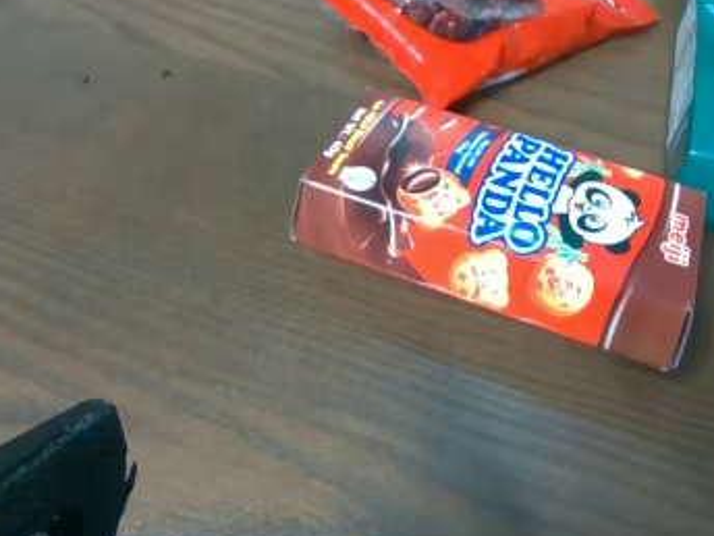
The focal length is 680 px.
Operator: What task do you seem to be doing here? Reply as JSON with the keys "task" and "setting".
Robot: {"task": "picking up or sorting packaged snacks", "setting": "wood-grain tabletop"}
Operator: which way to nudge the arm for the red Hello Panda box near [499, 225], left or right
Return JSON.
Robot: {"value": "right"}
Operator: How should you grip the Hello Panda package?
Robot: Gently by its sides, without crushing it
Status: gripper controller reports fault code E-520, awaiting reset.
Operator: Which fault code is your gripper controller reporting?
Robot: E-520
Operator: Along the gripper's pointing direction, would the red Hello Panda box near [499, 225] lie beyond a 0.3 m advance? Return JSON.
Robot: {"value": false}
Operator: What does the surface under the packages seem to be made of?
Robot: Wood, or a wood-look material
